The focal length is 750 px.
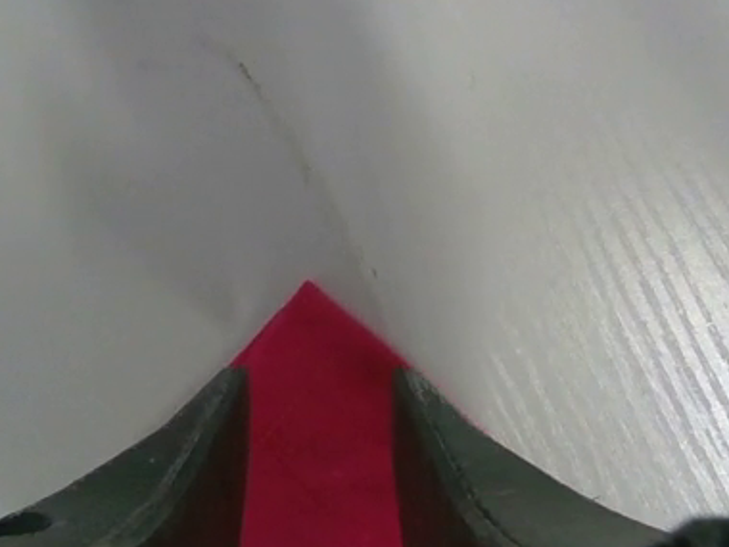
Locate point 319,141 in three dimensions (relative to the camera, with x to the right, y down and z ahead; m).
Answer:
(-0.010, -0.031, 0.174)

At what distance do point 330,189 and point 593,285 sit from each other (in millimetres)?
62

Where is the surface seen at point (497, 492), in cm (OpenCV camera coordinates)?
(1.5, 2.5, 8.6)

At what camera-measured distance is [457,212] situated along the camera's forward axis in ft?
0.552

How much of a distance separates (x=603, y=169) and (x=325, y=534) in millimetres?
101

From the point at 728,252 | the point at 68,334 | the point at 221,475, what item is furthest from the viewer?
the point at 68,334

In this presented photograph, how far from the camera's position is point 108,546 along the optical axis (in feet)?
0.208

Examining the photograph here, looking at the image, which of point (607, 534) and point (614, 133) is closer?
point (607, 534)

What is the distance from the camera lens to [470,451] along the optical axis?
99mm

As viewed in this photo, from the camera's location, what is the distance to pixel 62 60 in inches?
7.16

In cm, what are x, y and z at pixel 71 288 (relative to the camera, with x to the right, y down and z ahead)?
(-7.4, 0.4, 18.8)

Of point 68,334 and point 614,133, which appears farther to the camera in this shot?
point 68,334

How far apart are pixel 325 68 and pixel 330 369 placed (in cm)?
6.8

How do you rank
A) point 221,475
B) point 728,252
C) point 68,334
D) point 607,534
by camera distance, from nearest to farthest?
1. point 607,534
2. point 221,475
3. point 728,252
4. point 68,334

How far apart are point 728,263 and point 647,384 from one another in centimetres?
3.0

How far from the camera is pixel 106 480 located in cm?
8.8

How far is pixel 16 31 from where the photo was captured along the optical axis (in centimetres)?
18.3

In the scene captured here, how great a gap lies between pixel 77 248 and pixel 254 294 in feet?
0.156

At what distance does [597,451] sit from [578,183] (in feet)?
0.193

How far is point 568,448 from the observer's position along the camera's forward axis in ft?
0.550

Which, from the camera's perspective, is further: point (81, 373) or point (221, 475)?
point (81, 373)

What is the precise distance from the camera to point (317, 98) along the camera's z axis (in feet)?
0.567

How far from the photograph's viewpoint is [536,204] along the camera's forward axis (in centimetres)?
16.6
